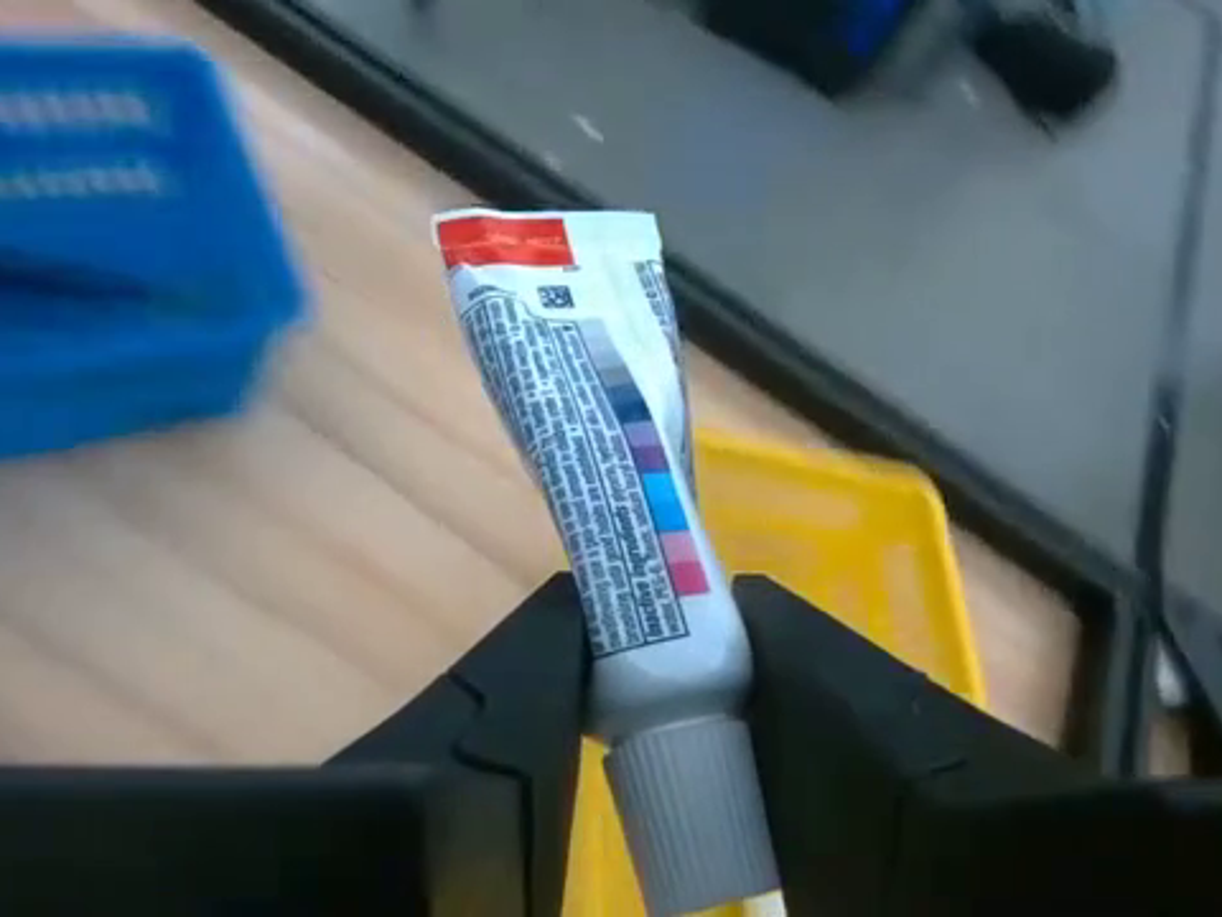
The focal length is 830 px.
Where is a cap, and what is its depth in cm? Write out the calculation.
Location: (681, 767)
Edges: (624, 832), (759, 798)
Apparent size = √((759 - 624)² + (832 - 798)²) = 139 px
True size ≈ 1.5 cm
Distance from the camera = focal length · true size / apparent size = 830 · 1.5 / 139 = 9.0 cm
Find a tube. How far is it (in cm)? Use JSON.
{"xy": [556, 278], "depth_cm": 12.3}
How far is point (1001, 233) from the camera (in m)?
2.162
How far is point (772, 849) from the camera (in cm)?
8.8
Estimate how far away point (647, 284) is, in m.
0.127
